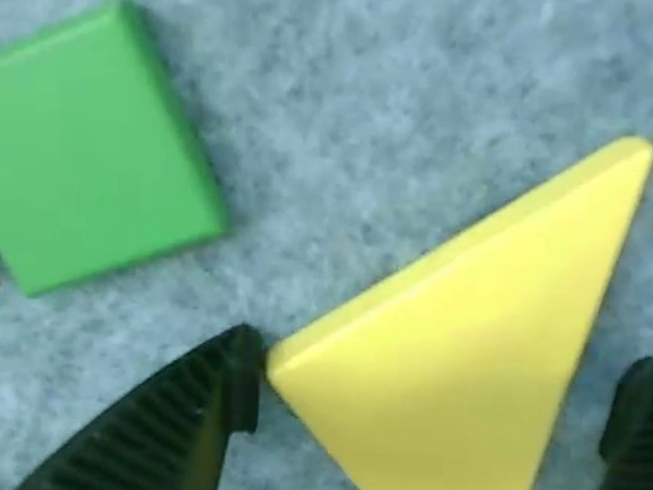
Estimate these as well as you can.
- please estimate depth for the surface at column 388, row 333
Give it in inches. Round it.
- 4 in
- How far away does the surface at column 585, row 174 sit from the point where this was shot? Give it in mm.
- 96 mm
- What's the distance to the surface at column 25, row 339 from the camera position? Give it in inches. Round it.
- 5 in
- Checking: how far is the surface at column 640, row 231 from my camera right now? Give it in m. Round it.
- 0.11 m
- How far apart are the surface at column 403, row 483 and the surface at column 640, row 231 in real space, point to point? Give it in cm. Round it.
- 6 cm
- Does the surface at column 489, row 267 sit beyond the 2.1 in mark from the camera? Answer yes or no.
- yes
